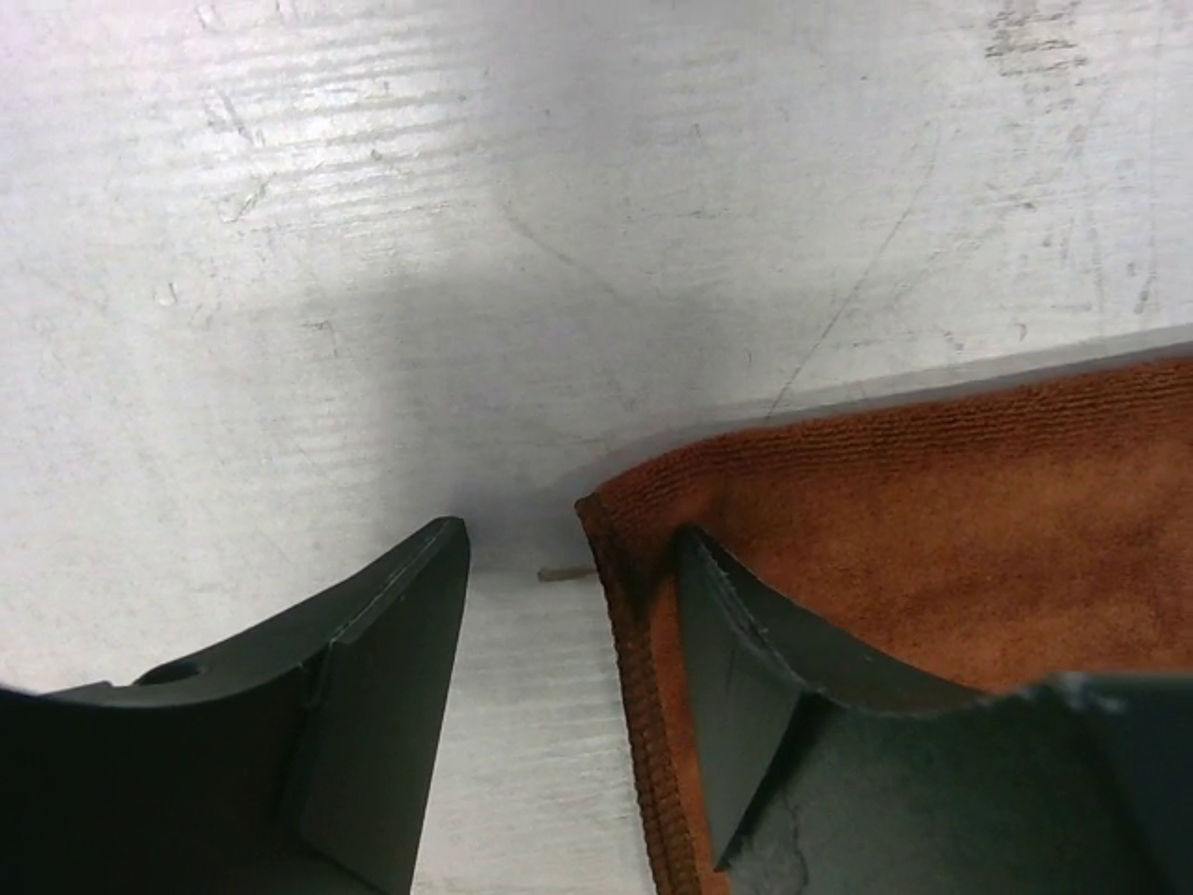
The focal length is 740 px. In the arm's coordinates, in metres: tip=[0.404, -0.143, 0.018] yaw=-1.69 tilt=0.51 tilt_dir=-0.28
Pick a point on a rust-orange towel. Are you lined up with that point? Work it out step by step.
Rust-orange towel: at (1000, 536)
Spot straight below the gripper: (567, 530)
Offset right in the image ≈ 0.094 m
Offset up in the image ≈ -0.003 m
Image right, in the arm's axes = (cos(yaw), sin(yaw)) = (cos(-1.69), sin(-1.69)) = (-0.119, -0.993)
Image up, in the arm's axes = (-sin(yaw), cos(yaw)) = (0.993, -0.119)
Move = offset right × image right + offset up × image up = 0.094 × (-0.119, -0.993) + (-0.003) × (0.993, -0.119) = (-0.014, -0.093) m
New position = tip + move = (0.404, -0.143) + (-0.014, -0.093) = (0.390, -0.236) m
Distance to move = √((-0.014)² + (-0.093)²) = 0.094 m
Lined up (within 0.02 m)? 0.094 ≥ 0.02, so no
